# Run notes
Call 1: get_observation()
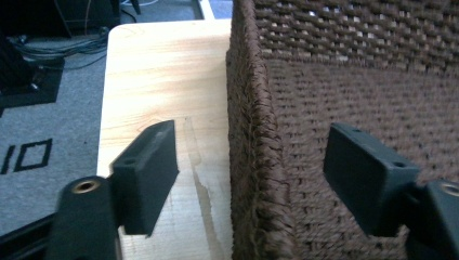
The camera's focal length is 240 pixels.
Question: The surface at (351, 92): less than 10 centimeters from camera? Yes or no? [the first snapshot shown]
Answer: No.

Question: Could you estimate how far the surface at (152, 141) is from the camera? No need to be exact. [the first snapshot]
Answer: About 8 centimeters.

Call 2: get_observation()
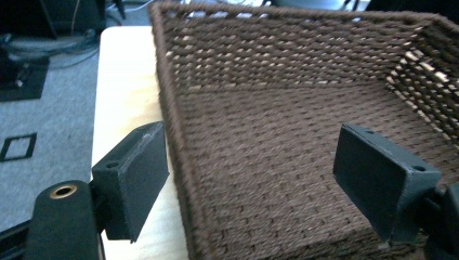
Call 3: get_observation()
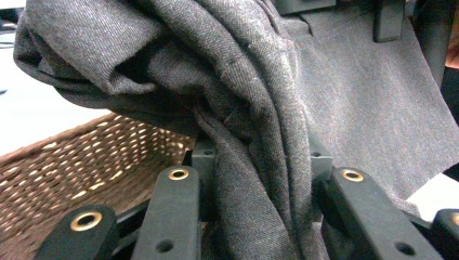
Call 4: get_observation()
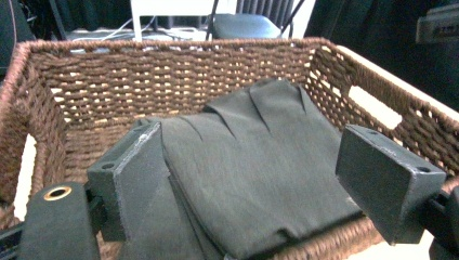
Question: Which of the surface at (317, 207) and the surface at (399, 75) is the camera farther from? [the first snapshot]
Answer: The surface at (399, 75).

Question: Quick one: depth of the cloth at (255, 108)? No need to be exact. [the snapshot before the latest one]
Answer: About 7 centimeters.

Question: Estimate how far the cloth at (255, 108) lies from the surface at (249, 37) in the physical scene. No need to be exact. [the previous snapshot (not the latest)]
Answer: About 2 centimeters.

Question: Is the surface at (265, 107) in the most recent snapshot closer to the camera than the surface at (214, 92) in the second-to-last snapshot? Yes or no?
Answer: No.

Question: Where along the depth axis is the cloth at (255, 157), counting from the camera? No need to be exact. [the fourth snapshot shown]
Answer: About 26 centimeters.

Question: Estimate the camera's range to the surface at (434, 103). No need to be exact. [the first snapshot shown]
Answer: About 27 centimeters.

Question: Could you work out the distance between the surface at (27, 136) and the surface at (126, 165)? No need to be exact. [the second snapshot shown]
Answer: About 118 centimeters.

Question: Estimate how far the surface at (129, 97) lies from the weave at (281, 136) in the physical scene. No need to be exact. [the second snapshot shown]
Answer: About 21 centimeters.

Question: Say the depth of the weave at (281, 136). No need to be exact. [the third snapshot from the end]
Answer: About 30 centimeters.

